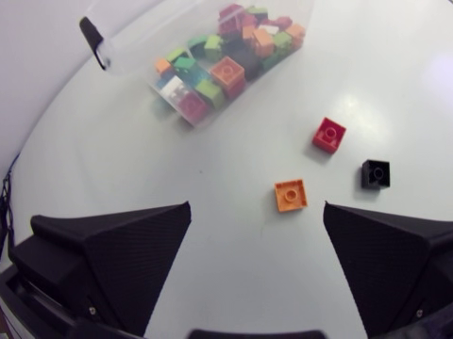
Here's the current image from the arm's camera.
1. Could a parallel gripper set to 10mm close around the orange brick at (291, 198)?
no
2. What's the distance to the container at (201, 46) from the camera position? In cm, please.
I'd estimate 16.8cm.
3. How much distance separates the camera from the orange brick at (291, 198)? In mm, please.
Its depth is about 230mm.
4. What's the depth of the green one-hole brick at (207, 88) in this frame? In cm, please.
That's 22.7cm.
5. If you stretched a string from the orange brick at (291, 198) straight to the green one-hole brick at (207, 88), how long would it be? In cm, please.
Somewhere around 15.3cm.
